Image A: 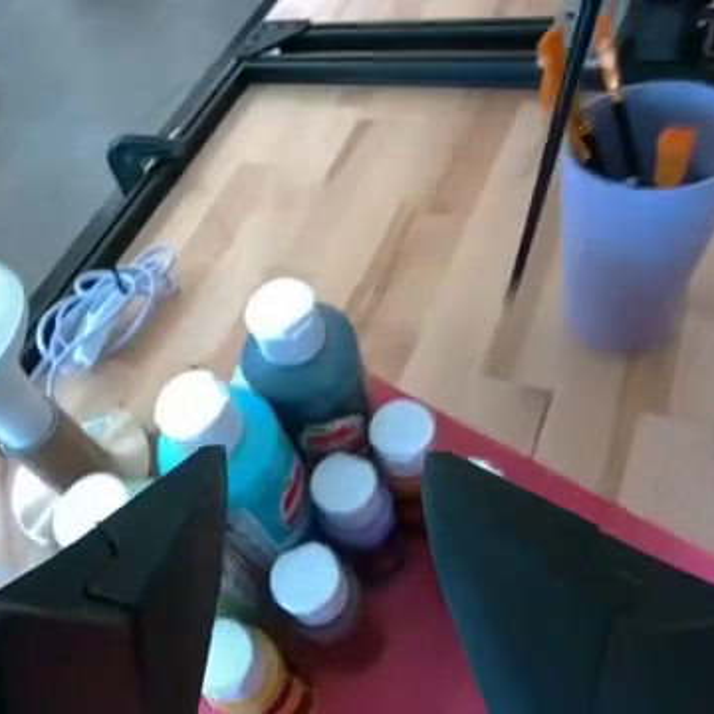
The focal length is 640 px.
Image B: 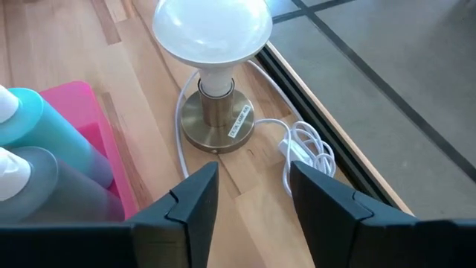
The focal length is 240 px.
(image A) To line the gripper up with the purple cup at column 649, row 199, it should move 15.7 cm to the right and 2.7 cm up.
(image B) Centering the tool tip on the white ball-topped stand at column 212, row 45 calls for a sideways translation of 2.8 cm to the left.
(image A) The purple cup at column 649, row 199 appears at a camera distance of 28.0 cm.
